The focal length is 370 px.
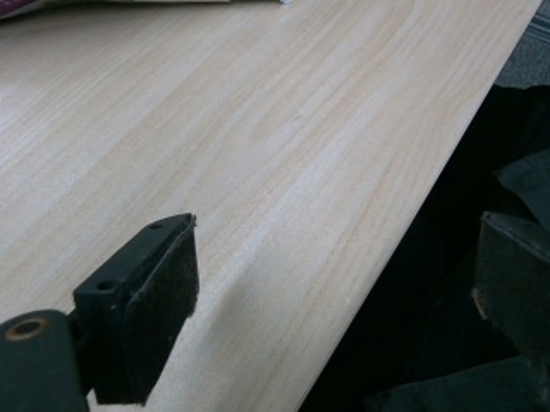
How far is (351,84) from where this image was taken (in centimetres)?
15.5

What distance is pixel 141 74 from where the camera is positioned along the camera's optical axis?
0.545 ft

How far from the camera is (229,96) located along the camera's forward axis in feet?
0.516

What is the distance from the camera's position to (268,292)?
12.2cm

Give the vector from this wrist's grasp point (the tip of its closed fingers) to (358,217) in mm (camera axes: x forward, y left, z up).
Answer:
(18, -10, 4)

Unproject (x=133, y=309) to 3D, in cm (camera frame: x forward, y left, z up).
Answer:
(6.6, 2.4, -1.8)

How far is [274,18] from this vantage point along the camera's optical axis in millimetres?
175

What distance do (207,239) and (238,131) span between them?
0.046 m

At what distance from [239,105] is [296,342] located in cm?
9.5

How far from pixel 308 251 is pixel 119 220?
0.068 metres

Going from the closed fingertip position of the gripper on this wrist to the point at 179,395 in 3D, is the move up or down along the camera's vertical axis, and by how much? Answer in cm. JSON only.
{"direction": "down", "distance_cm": 4.8}

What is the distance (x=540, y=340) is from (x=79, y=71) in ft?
0.624

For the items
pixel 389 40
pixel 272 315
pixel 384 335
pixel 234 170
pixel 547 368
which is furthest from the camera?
pixel 384 335

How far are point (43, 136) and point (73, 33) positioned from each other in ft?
0.189

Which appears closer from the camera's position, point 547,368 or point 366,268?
point 547,368

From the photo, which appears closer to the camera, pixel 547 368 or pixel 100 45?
pixel 547 368

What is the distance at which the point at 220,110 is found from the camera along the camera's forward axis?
0.155 meters

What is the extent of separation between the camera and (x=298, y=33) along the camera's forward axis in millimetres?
170

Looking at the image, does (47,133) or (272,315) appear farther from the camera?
(47,133)

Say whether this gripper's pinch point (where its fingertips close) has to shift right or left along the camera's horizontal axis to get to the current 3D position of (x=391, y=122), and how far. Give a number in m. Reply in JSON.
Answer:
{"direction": "right", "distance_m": 0.027}

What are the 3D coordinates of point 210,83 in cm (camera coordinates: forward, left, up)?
(16.1, 2.7, 5.2)

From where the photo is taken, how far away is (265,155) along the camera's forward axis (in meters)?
0.144

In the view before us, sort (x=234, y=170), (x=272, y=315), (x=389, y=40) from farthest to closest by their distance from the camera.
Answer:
(x=389, y=40) → (x=234, y=170) → (x=272, y=315)

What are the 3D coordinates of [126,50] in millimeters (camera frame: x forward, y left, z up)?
(173, 66, 70)

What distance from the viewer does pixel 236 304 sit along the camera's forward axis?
0.121 m

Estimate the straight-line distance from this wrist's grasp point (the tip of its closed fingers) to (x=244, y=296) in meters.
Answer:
0.038

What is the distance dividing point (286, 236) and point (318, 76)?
0.241ft
